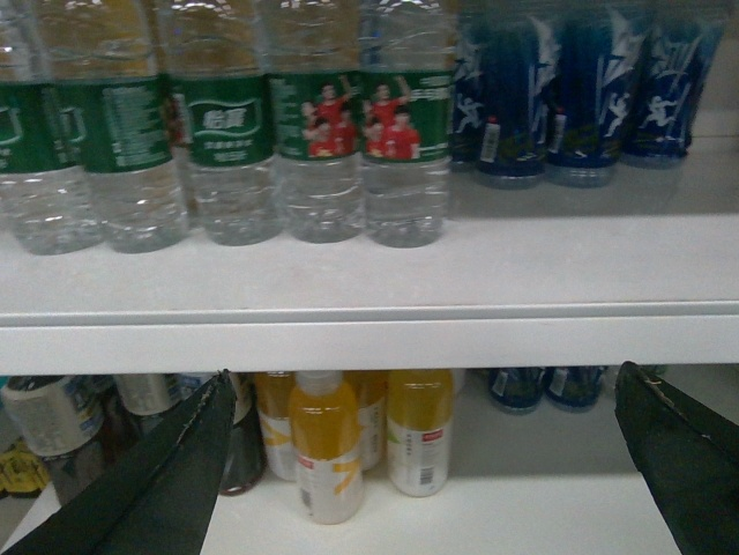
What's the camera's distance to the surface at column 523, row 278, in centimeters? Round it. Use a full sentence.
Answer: The camera sees the surface at column 523, row 278 at a depth of 30 cm.
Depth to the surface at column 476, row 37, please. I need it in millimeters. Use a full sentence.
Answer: From the lens, the surface at column 476, row 37 is about 423 mm away.
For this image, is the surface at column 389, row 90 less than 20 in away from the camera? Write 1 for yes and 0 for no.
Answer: 1
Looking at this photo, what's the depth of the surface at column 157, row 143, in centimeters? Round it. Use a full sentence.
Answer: The surface at column 157, row 143 has a depth from the camera of 31 cm.
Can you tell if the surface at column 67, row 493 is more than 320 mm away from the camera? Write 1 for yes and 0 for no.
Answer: 1
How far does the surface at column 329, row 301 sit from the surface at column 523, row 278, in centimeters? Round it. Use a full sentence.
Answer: Measured in 3D, the distance from the surface at column 523, row 278 to the surface at column 329, row 301 is 13 cm.
